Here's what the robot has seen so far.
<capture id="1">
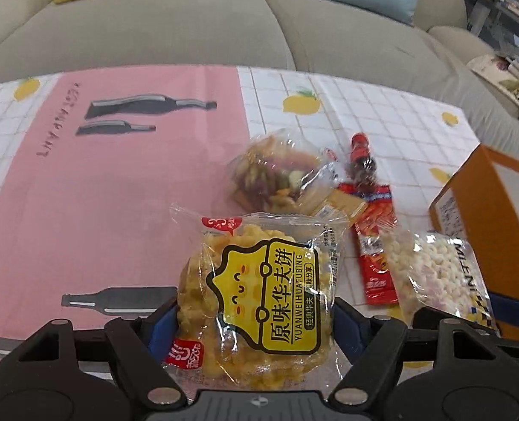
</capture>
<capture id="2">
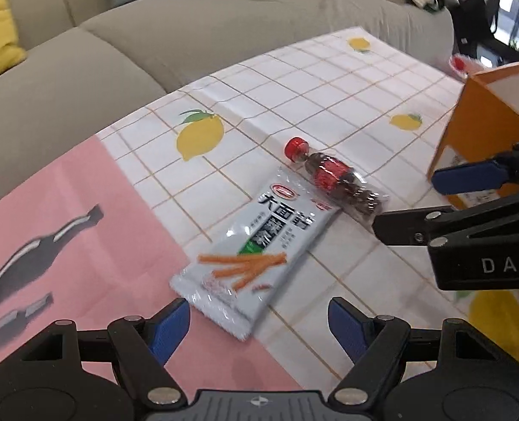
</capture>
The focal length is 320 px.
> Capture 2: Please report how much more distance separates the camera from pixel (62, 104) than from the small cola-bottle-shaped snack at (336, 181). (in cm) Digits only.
14.5
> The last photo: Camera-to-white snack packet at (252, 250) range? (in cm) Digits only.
22.0
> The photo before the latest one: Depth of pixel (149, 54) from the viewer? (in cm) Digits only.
47.4
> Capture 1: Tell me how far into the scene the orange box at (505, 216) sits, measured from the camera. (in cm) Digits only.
22.4
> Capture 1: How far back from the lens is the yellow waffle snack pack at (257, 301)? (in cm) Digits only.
13.1
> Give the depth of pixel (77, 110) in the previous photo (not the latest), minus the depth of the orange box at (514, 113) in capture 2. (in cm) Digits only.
19.9
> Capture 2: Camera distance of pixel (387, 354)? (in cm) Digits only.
7.4
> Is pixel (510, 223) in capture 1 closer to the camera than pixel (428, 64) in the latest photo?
yes
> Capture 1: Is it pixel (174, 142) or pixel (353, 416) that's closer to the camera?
pixel (353, 416)
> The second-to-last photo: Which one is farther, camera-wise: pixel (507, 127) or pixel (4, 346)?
pixel (507, 127)
